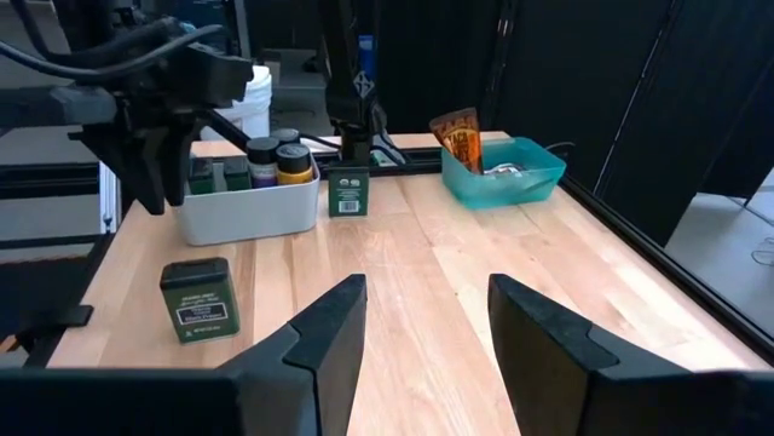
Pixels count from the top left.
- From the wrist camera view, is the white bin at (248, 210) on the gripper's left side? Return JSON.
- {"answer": true}
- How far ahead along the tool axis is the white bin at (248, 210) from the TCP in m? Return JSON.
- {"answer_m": 0.377}
